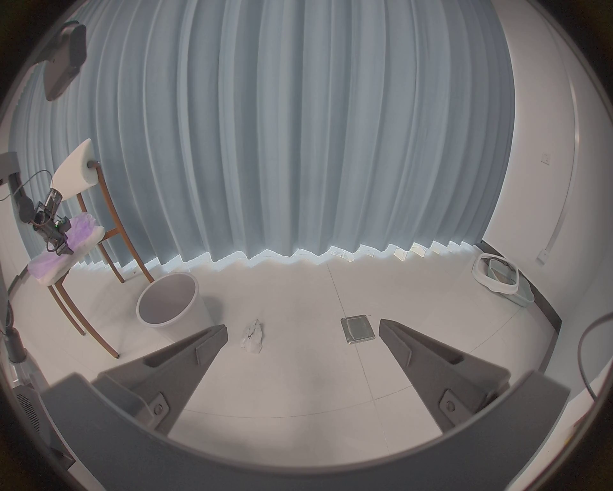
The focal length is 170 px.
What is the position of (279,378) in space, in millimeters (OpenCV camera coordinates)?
(-85, 424, 444)

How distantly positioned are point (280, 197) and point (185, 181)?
1.610 feet

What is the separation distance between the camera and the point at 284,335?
1.892 feet

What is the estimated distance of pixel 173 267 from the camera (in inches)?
33.02

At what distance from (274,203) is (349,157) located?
41.5 centimetres

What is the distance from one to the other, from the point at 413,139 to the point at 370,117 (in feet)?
0.76

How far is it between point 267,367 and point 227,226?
69.8cm

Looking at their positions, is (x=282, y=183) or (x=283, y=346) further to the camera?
(x=282, y=183)

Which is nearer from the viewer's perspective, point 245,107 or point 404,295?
point 245,107

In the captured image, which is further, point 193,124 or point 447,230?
point 447,230

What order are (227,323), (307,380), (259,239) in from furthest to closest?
1. (259,239)
2. (227,323)
3. (307,380)

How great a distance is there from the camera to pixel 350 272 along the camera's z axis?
0.89m

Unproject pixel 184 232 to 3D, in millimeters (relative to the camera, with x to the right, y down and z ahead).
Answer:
(-657, -76, 774)

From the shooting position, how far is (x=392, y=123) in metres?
0.58

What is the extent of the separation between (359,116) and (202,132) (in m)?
0.67

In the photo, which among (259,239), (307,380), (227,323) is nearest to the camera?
(307,380)

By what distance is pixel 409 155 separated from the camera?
2.102 feet

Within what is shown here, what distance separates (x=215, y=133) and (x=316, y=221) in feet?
2.10

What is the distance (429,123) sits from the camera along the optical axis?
54.8 cm

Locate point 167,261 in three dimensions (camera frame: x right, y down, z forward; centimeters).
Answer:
(-86.3, 9.5, 84.1)

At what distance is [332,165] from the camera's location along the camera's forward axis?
690 millimetres

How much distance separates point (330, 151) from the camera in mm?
648

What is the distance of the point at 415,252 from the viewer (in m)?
1.06
